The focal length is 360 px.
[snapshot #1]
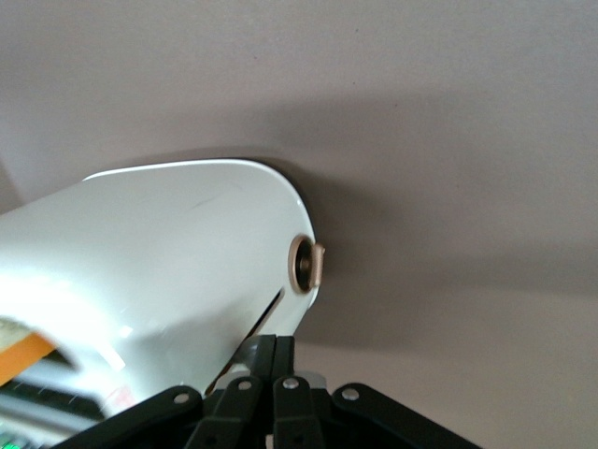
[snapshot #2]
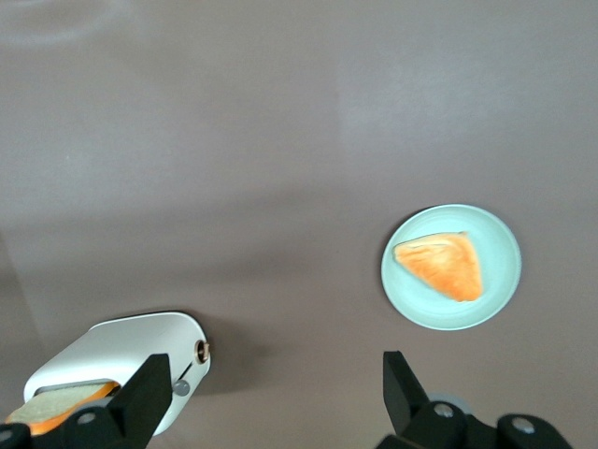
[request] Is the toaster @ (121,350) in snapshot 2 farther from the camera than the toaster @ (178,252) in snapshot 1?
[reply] Yes
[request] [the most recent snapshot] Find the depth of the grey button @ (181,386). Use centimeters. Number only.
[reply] 49.6
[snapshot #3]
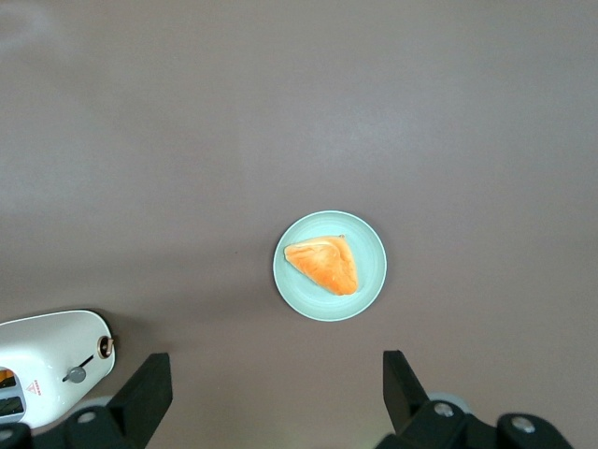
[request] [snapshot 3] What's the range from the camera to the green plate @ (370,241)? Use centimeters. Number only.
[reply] 64.0
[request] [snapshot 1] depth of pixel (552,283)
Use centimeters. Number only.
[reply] 22.6
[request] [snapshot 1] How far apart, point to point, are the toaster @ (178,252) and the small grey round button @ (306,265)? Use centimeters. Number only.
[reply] 9.1
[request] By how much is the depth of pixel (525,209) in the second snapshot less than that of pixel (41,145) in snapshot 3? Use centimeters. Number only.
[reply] 9.8
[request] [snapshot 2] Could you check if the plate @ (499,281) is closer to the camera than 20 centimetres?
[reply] No
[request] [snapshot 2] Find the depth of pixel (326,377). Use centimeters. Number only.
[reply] 63.0
